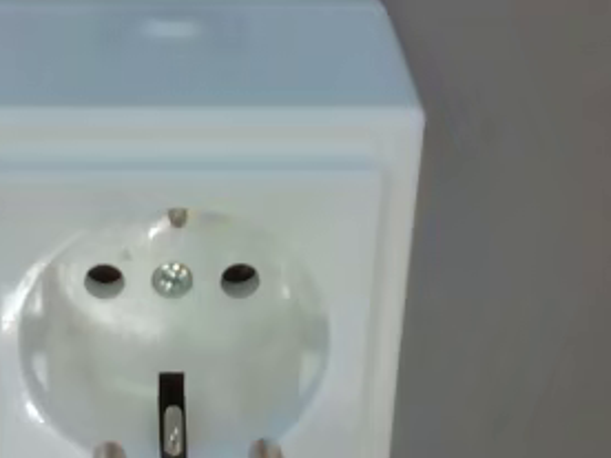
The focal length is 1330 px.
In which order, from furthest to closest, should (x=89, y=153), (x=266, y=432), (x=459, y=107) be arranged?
(x=459, y=107), (x=266, y=432), (x=89, y=153)

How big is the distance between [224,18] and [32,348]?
54 mm

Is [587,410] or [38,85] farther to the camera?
[587,410]

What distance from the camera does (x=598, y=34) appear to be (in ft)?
0.700

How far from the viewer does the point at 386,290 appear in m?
0.173

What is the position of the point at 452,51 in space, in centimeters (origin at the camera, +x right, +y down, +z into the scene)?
(2.2, -2.7, 21.2)

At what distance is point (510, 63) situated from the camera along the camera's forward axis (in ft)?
0.701

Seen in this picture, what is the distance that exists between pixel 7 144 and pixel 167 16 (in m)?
0.042

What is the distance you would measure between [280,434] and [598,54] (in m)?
0.081

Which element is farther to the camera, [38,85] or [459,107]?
[459,107]

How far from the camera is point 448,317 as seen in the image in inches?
9.21

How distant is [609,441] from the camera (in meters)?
0.250

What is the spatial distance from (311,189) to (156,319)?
0.038 meters

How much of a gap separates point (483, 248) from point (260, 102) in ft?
0.250

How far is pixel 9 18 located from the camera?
18.7cm

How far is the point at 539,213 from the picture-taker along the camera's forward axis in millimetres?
226

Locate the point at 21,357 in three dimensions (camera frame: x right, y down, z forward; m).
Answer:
(-0.037, 0.017, 0.171)

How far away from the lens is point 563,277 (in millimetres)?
233

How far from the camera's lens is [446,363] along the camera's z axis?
0.239 m

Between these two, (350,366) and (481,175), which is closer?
(350,366)

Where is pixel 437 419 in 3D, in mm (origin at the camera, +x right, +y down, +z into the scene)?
(24, 34, 244)

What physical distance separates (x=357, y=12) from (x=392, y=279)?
44mm

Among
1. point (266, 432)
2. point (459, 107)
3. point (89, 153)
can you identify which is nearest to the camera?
point (89, 153)
